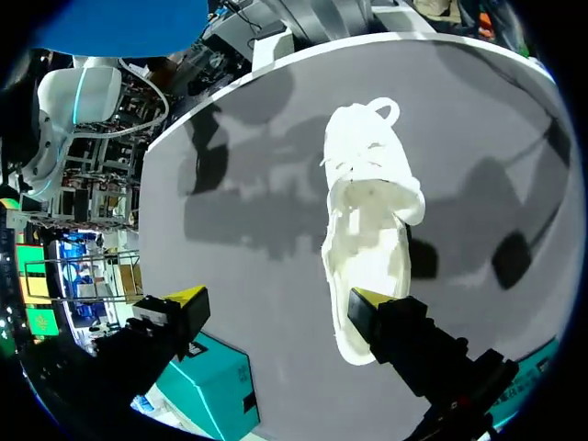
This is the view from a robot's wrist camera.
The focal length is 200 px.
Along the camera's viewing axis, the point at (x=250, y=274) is 33.5 centimetres out.
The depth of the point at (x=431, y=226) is 19.9 centimetres.
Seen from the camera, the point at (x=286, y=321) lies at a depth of 29.5 centimetres.
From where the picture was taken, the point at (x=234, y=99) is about 38.6 centimetres away.
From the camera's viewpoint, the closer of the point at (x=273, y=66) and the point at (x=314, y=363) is the point at (x=314, y=363).
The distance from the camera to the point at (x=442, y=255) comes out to 18.9 centimetres.
